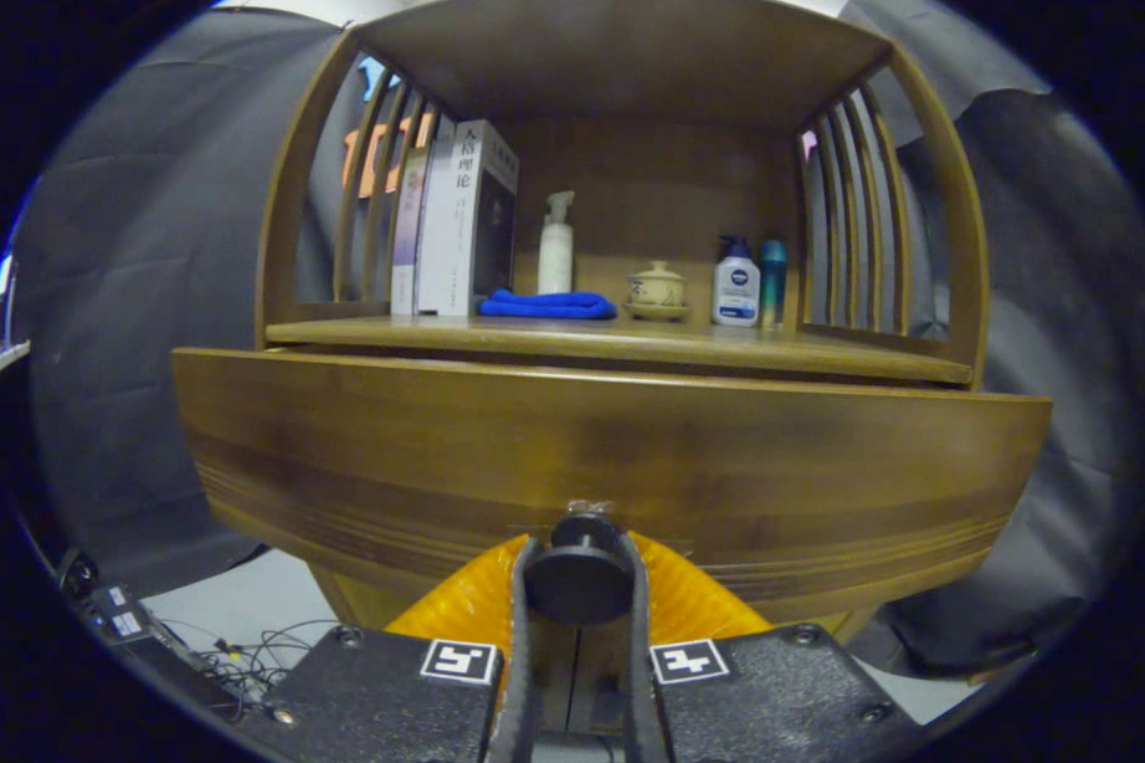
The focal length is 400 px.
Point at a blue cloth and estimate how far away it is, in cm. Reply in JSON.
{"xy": [571, 306], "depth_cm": 41.6}
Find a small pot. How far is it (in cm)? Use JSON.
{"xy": [655, 283], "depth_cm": 46.5}
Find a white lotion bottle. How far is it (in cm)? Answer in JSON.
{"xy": [555, 256], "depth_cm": 50.3}
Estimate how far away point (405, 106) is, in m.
0.333
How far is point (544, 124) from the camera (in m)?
0.501
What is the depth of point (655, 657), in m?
0.061
